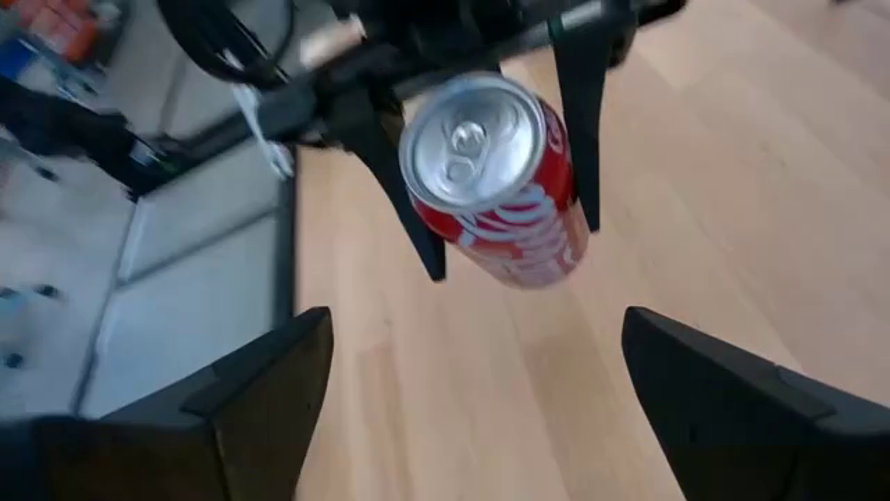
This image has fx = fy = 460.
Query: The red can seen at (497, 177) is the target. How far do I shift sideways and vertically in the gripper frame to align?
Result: Right by 0.3 inches; up by 0.9 inches.
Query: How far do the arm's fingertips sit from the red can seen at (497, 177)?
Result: 2.7 inches.
